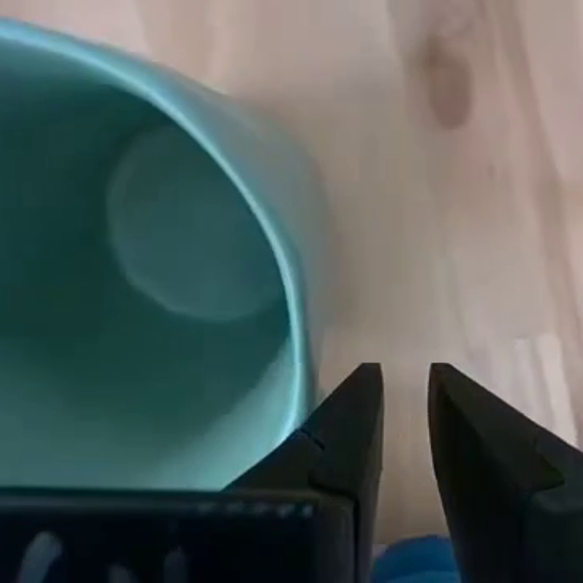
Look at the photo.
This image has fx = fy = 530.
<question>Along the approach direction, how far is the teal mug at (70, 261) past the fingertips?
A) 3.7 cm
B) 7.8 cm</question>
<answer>B) 7.8 cm</answer>
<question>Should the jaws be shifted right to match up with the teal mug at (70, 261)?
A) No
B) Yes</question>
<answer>A) No</answer>
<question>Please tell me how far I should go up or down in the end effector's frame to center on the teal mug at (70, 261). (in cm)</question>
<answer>up by 0.5 cm</answer>
